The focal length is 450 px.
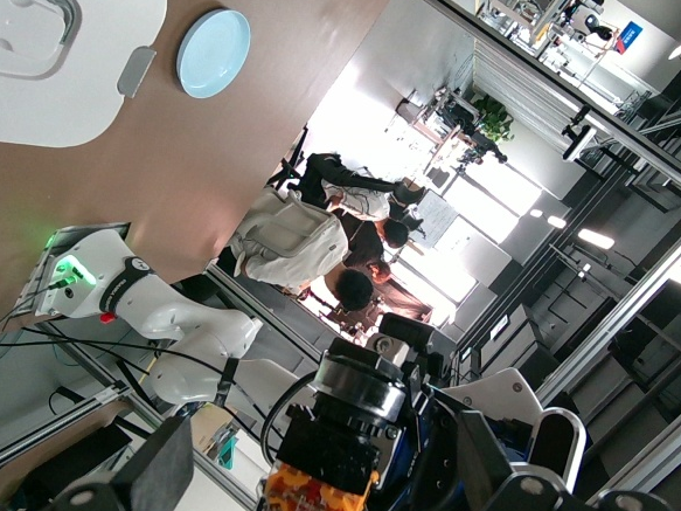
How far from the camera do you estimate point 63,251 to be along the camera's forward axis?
91.0 centimetres

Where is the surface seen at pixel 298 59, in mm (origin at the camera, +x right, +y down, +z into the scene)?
(-110, -517, 1189)

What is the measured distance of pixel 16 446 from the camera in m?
1.420

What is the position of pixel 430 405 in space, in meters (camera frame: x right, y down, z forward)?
(0.049, 0.082, 0.246)

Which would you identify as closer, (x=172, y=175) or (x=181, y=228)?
(x=172, y=175)

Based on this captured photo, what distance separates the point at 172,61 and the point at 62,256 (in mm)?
436

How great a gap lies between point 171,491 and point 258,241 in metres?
2.082

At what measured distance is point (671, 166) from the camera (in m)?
1.187

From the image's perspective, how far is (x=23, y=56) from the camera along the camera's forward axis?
16.79 inches

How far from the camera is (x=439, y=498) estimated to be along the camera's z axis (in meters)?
0.233

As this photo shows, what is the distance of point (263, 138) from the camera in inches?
52.43

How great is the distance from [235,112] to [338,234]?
3.654 ft

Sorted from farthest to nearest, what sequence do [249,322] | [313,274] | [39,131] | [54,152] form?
[313,274], [249,322], [54,152], [39,131]

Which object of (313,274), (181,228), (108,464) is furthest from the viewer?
(313,274)

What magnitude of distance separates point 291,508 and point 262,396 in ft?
2.423

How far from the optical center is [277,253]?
214.2cm

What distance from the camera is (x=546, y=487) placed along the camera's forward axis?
101 mm

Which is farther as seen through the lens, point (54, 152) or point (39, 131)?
point (54, 152)

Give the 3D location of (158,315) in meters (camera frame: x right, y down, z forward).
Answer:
(-0.363, 0.119, 0.916)

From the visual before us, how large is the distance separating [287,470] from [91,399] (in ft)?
6.000

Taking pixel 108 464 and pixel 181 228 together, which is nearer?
pixel 181 228

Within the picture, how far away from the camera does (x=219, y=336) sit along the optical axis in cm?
93.4

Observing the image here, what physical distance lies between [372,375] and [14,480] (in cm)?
187.1
